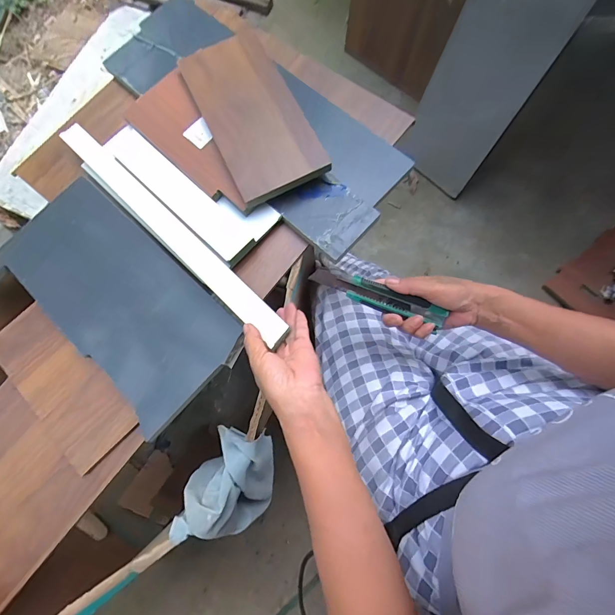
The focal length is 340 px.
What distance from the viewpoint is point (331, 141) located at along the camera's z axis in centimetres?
59.6

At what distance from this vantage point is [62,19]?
162.5cm

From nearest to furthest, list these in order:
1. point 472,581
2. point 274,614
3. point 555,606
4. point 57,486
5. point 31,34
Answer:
point 555,606
point 472,581
point 57,486
point 274,614
point 31,34

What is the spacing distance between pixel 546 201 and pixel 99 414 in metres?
1.644

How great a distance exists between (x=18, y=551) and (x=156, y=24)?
81.4 centimetres

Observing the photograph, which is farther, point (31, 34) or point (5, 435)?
point (31, 34)

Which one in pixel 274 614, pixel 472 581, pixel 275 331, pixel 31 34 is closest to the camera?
pixel 472 581

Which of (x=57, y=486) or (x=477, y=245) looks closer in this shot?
(x=57, y=486)

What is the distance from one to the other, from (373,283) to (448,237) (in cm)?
87.7

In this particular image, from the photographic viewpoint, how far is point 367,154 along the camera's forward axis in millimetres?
572

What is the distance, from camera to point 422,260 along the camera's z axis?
3.708ft

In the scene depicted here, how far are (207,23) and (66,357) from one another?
595 millimetres

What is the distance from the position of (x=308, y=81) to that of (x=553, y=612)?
688 millimetres

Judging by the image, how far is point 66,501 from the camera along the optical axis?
1.427ft

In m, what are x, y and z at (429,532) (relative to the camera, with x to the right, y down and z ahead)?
(0.120, 0.222, 0.339)

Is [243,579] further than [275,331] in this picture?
Yes

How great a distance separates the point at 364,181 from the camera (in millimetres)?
633

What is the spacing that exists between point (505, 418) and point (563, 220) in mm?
1436

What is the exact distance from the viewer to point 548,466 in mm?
226

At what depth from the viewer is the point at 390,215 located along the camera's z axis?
1178 millimetres

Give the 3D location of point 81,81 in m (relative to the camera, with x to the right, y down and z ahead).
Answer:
(-0.924, -0.924, 1.402)

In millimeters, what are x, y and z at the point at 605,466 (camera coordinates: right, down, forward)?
(175, 93, 202)

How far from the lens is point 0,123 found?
57.57 inches
